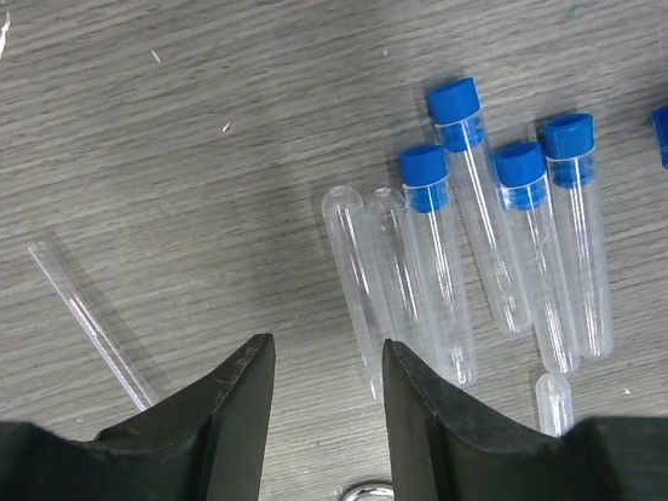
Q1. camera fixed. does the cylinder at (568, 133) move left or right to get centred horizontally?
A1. left

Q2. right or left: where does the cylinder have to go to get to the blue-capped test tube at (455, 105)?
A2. left

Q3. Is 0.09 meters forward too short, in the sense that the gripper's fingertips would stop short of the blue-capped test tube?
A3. No

